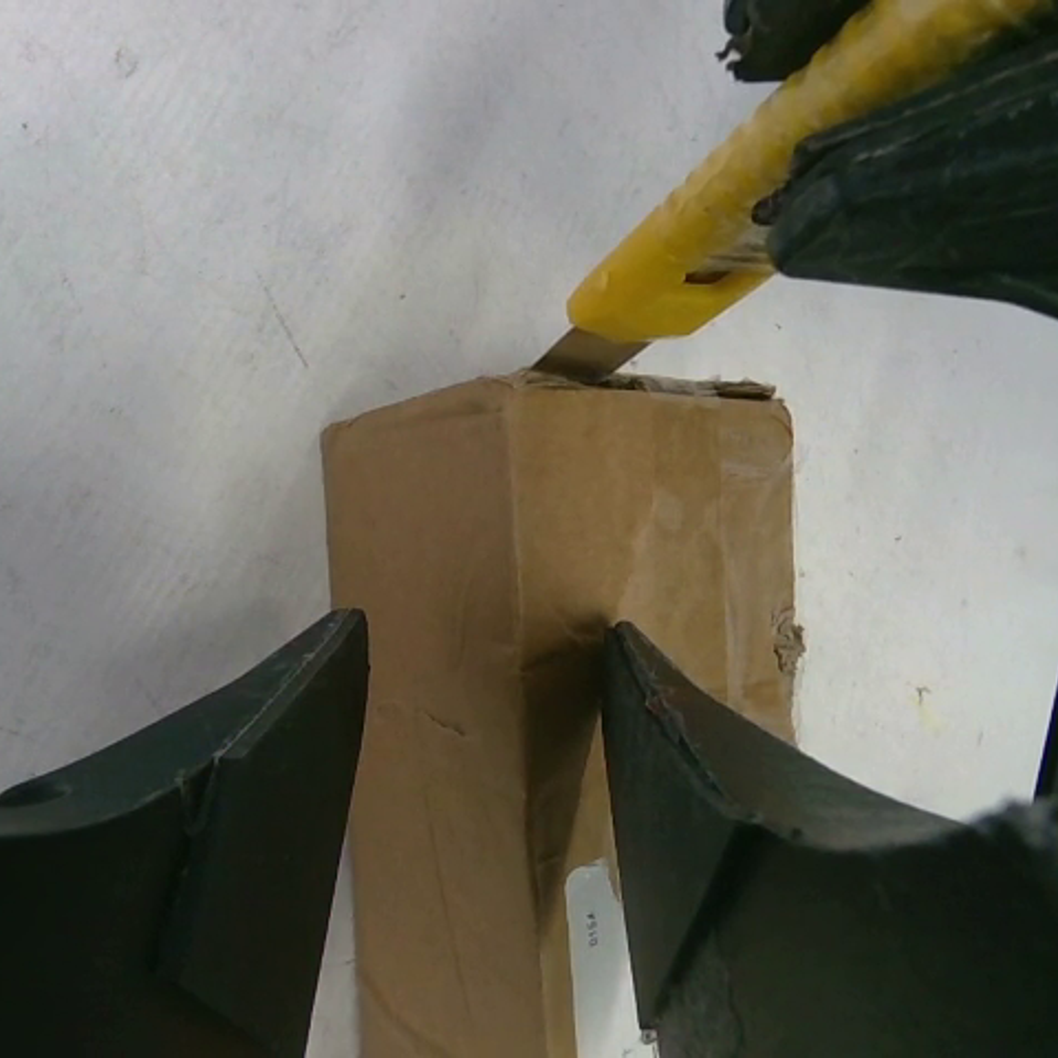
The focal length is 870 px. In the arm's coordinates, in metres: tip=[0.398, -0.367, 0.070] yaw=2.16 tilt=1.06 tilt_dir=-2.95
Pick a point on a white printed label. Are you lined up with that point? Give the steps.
White printed label: at (605, 1001)
Spot straight below the gripper: (479, 638)
Offset right in the image ≈ 0.015 m
Offset up in the image ≈ -0.058 m
Image right, in the arm's axes = (cos(yaw), sin(yaw)) = (cos(2.16), sin(2.16)) = (-0.556, 0.831)
Image up, in the arm's axes = (-sin(yaw), cos(yaw)) = (-0.831, -0.556)
Move = offset right × image right + offset up × image up = 0.015 × (-0.556, 0.831) + (-0.058) × (-0.831, -0.556) = (0.040, 0.045) m
Target = tip + move = (0.398, -0.367) + (0.040, 0.045) = (0.438, -0.322) m
Length of the move = √(0.040² + 0.045²) = 0.060 m
Lined up (within 0.02 m)? 0.060 ≥ 0.02, so no
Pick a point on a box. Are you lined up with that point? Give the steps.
Box: at (521, 512)
Spot straight below the gripper: (479, 638)
Offset right in the image ≈ -0.005 m, ignoring height (the point only appears right of the landing spot because of the viewpoint)
Offset up in the image ≈ 0.020 m
Image right, in the arm's axes = (cos(yaw), sin(yaw)) = (cos(2.16), sin(2.16)) = (-0.556, 0.831)
Image up, in the arm's axes = (-sin(yaw), cos(yaw)) = (-0.831, -0.556)
Move = offset right × image right + offset up × image up = -0.005 × (-0.556, 0.831) + 0.020 × (-0.831, -0.556) = (-0.014, -0.015) m
Target = tip + move = (0.398, -0.367) + (-0.014, -0.015) = (0.384, -0.382) m
Length of the move = √((-0.014)² + (-0.015)²) = 0.021 m
Lined up (within 0.02 m)? 0.021 ≥ 0.02, so no
